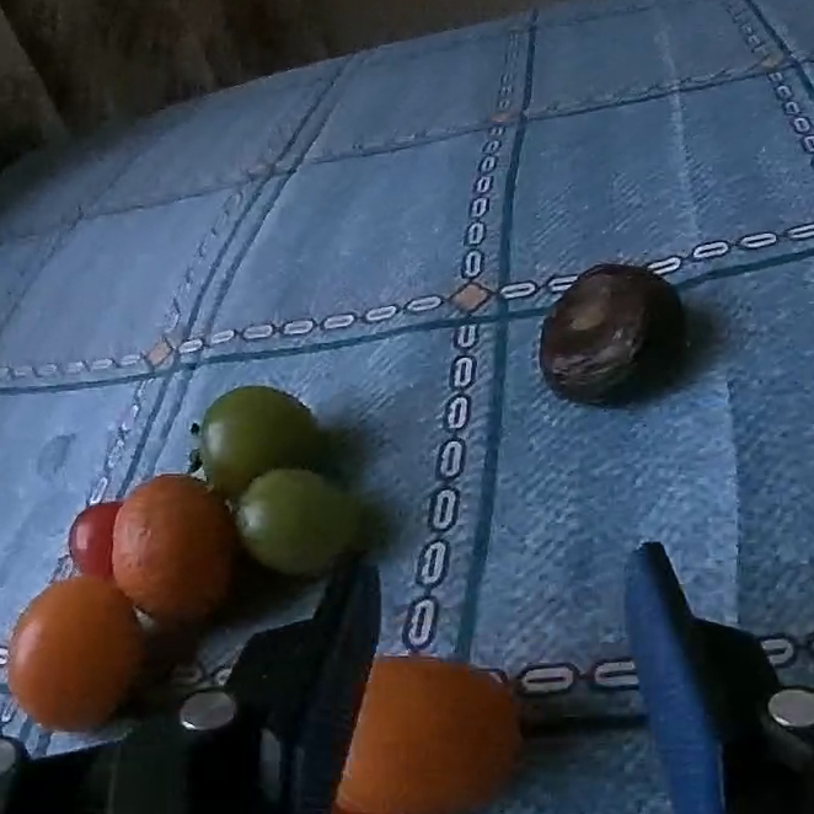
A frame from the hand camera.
<question>If the camera moved only as far as the loose orange located at (x=429, y=743) is away, would it still fall short of the dark round fruit located at (x=611, y=333)?
A. no
B. yes</question>
<answer>B</answer>
<question>With x growing to the right, is centre_x minus the dark round fruit located at (x=611, y=333)'s x greater than zero?
A. yes
B. no</question>
<answer>B</answer>
<question>To make the loose orange located at (x=429, y=743) as far from the camera as the dark round fruit located at (x=611, y=333), which way would the loose orange located at (x=429, y=743) need to move, away from the camera or toward the camera?
A. toward the camera
B. away from the camera</question>
<answer>B</answer>
<question>When the wrist drifts right in the image from above the dark round fruit located at (x=611, y=333), is it going away from or toward the loose orange located at (x=429, y=743)?
A. away from
B. toward</question>
<answer>A</answer>
